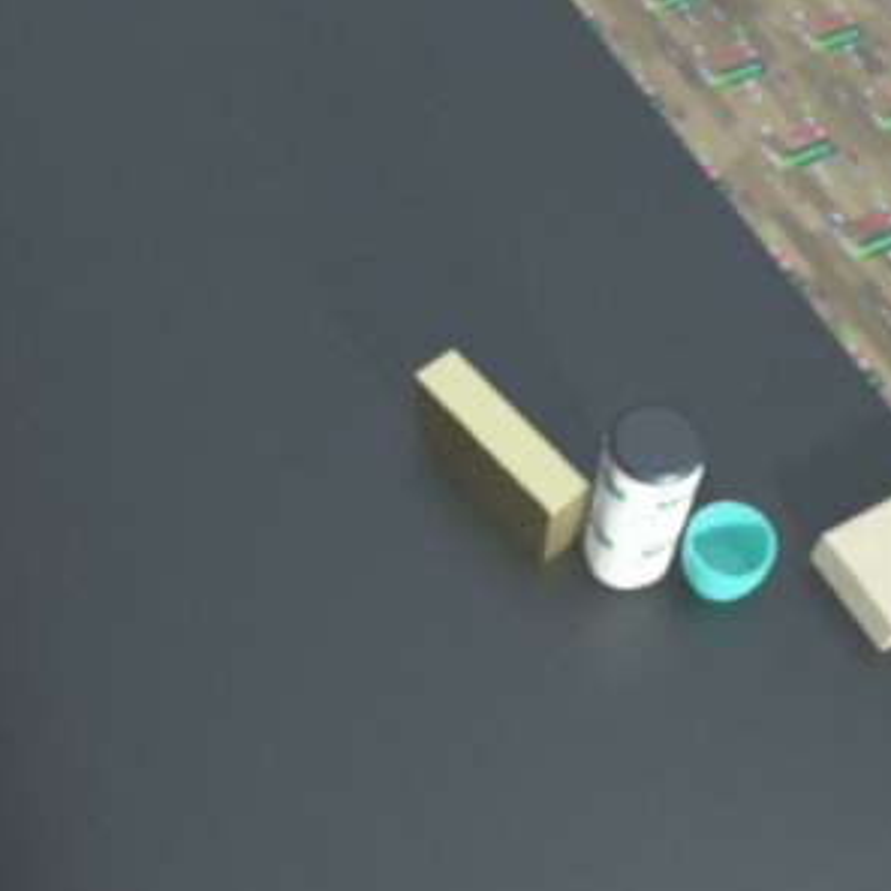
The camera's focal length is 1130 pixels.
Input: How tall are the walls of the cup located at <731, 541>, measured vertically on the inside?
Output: Around 4.0 centimeters
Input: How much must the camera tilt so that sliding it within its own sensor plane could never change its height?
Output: Around 32 deg
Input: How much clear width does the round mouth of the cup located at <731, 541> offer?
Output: Around 4.9 centimeters
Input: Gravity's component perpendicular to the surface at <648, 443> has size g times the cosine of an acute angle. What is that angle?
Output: Around 0 deg
